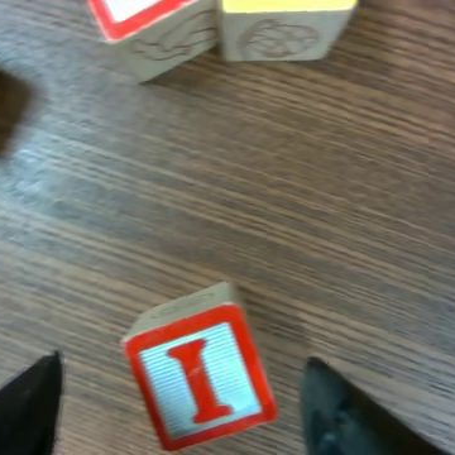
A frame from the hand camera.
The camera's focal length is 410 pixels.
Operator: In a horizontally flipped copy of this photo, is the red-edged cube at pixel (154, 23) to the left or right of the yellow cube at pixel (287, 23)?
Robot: right
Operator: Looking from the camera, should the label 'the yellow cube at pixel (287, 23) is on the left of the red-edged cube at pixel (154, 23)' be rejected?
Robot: yes
